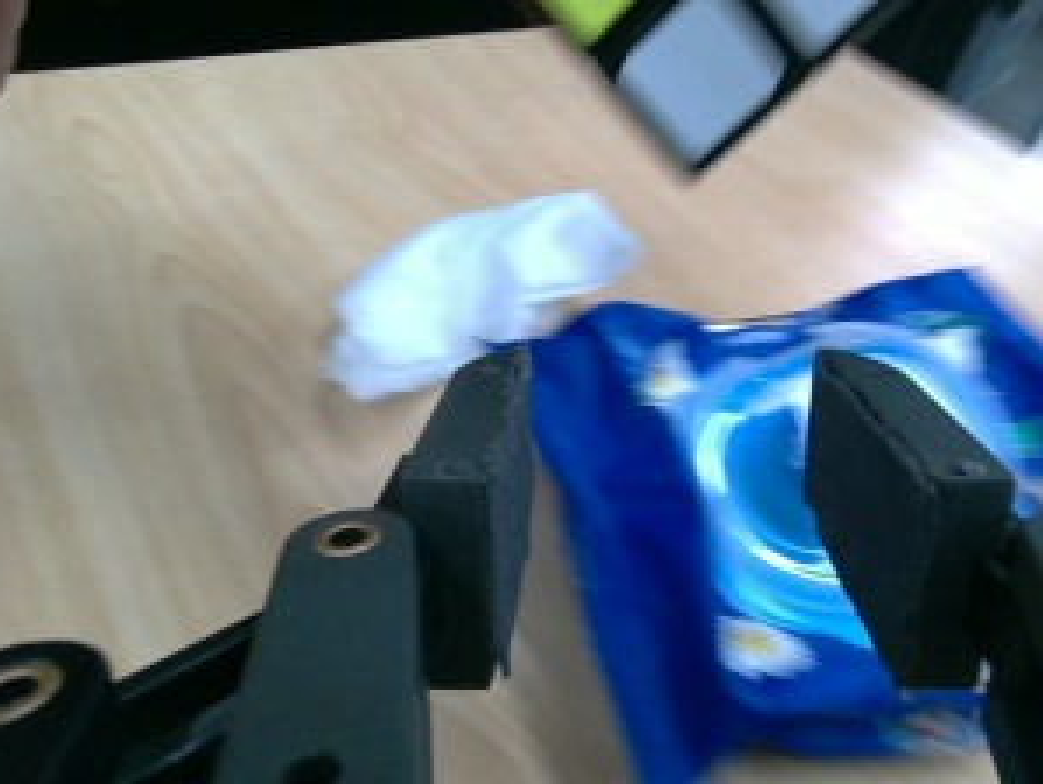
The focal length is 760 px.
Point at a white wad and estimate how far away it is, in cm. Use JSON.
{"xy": [474, 288], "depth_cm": 23.6}
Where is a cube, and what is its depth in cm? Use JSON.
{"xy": [712, 12], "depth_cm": 11.6}
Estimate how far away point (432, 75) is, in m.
0.390
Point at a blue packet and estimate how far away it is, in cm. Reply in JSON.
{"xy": [764, 498], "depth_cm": 19.8}
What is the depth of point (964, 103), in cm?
140.5
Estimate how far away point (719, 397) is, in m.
0.214
